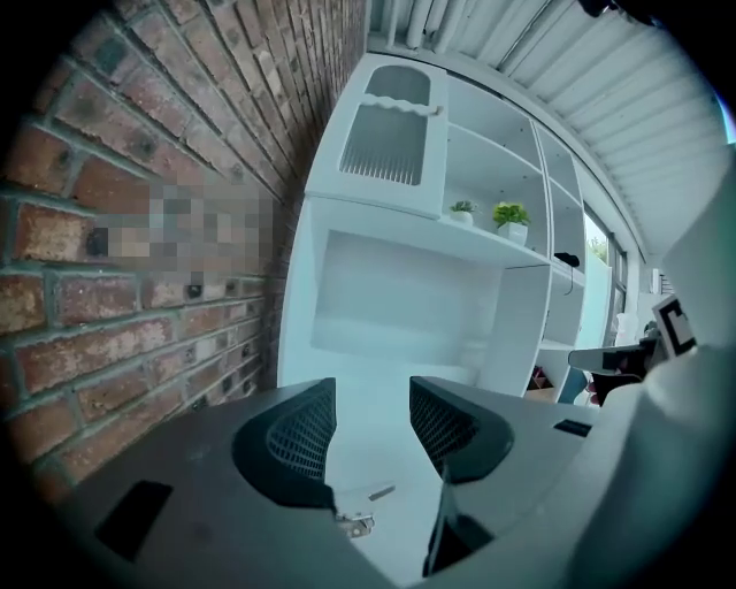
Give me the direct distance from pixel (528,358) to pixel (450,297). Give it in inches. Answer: The distance is about 14.9 inches.
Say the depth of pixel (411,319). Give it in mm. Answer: I'd estimate 698 millimetres.
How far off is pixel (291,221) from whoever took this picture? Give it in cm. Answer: Pixel (291,221) sits about 54.3 centimetres away.
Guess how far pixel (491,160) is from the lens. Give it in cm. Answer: The camera is 41.7 centimetres from pixel (491,160).
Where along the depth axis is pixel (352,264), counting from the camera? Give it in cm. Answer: 67.2 centimetres, roughly.
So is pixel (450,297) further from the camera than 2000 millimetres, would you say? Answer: Nope.
